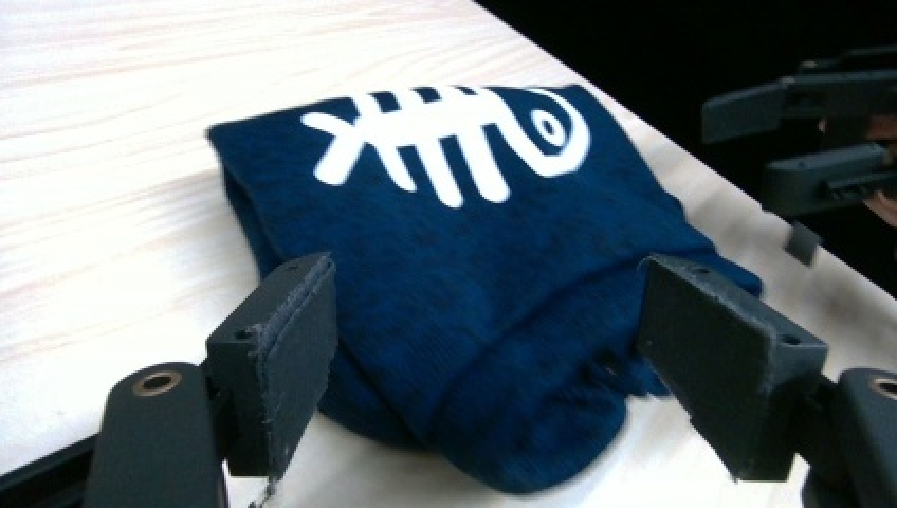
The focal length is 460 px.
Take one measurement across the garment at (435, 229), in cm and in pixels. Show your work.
Real size ≈ 16.2 cm
Endpoints: (320, 101), (616, 430)
Size in the image = √((616 - 320)² + (430 - 101)²) = 443 px
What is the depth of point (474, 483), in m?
0.156
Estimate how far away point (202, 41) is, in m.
0.273
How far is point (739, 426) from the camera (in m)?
0.072
